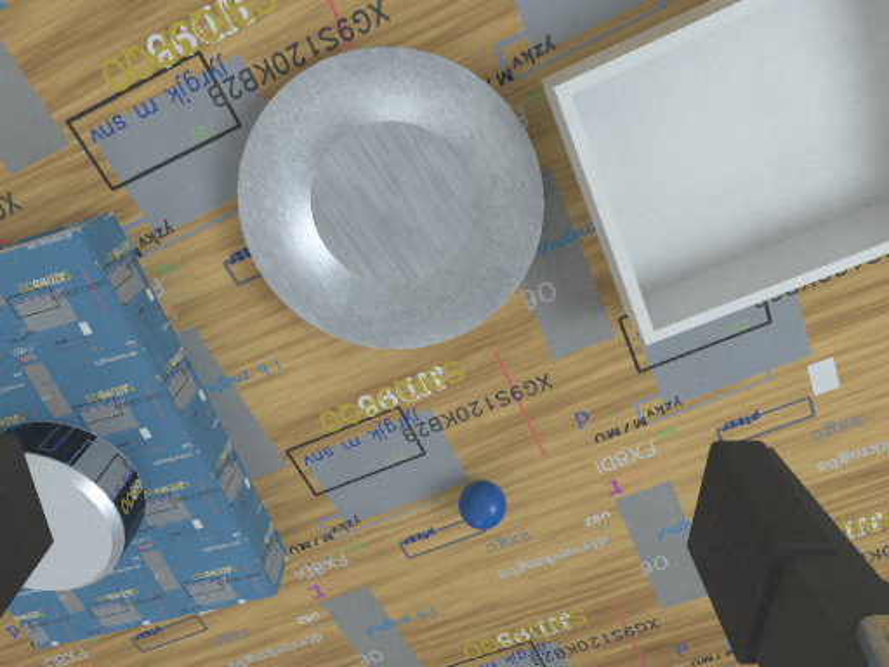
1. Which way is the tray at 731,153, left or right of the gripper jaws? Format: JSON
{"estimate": "right"}
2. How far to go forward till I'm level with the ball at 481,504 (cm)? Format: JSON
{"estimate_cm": 20.1}
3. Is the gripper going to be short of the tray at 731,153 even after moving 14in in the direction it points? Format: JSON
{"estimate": false}
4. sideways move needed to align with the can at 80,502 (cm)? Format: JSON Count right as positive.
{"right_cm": -15.9}
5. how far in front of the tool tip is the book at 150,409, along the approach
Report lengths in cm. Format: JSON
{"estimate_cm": 19.6}
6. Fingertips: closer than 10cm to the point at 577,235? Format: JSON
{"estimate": false}
